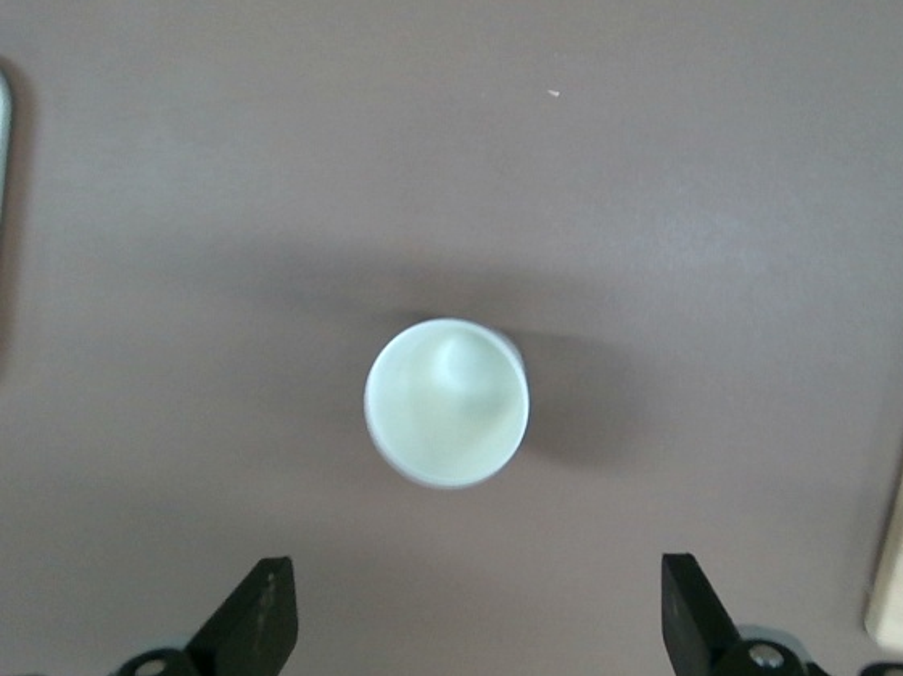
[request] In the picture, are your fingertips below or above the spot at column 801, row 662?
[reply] Above
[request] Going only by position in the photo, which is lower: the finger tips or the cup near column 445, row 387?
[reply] The finger tips
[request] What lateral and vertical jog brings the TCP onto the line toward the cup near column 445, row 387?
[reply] Left by 0.03 m, up by 0.01 m
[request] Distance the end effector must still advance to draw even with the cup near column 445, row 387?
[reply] 0.19 m
